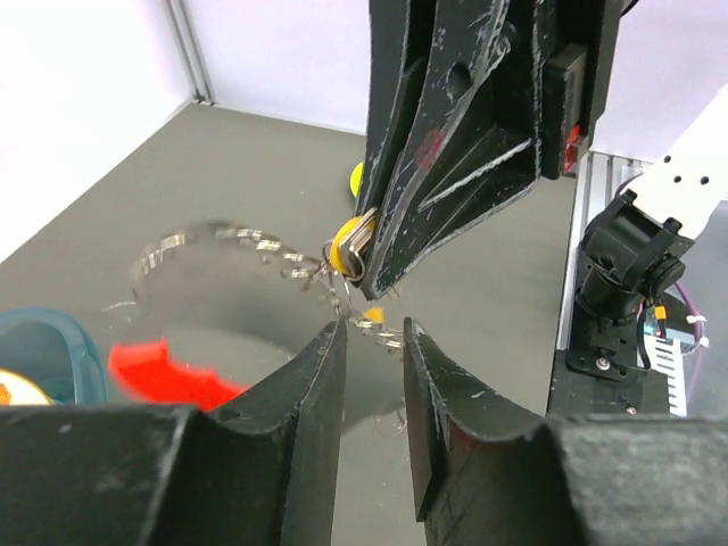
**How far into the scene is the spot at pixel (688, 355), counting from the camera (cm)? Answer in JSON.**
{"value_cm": 48.1}

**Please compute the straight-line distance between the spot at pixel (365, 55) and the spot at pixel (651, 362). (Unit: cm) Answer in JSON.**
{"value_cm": 60.1}

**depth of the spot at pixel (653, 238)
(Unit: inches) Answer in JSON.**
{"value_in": 15.7}

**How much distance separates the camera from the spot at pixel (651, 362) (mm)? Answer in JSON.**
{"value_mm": 463}

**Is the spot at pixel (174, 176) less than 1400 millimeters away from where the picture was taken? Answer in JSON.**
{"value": true}

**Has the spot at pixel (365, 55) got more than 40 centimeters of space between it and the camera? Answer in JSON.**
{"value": true}

